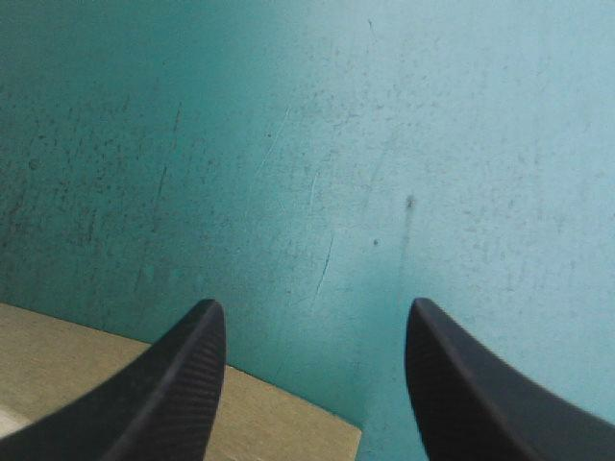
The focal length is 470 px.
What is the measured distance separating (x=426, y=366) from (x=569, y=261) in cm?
26.0

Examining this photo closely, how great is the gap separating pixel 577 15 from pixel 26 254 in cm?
45.5

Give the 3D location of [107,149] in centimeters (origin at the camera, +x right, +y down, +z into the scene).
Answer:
(-16.2, -4.8, 38.9)

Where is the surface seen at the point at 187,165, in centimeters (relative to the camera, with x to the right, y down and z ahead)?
(-9.4, -3.4, 37.5)

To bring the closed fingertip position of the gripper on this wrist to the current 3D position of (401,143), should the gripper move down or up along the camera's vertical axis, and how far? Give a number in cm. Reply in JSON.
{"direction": "up", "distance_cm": 8.0}

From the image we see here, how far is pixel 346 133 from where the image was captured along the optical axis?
35.7cm

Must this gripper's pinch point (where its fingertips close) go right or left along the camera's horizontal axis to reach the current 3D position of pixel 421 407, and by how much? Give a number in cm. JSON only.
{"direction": "right", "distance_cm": 2.5}

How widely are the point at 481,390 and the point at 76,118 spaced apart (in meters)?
0.402

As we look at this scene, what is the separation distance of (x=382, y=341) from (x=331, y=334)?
3.6 centimetres

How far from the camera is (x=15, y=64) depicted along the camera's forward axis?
16.34 inches

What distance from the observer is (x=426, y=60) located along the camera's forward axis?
35.5 centimetres

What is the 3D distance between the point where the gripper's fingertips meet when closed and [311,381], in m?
0.228

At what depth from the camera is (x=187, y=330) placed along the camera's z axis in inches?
3.93

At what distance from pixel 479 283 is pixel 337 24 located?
22.2 centimetres

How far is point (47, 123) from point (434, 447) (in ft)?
1.334

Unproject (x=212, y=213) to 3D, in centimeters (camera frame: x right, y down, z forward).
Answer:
(-7.2, 0.4, 36.5)

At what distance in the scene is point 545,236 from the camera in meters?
0.322

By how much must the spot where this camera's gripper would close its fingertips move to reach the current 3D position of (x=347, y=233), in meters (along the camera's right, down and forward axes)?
(0.028, -0.013, 0.222)

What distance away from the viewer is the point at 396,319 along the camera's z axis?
32.9 cm

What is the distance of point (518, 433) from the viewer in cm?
6.5

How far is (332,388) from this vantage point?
0.329m

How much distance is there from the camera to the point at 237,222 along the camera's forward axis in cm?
36.1
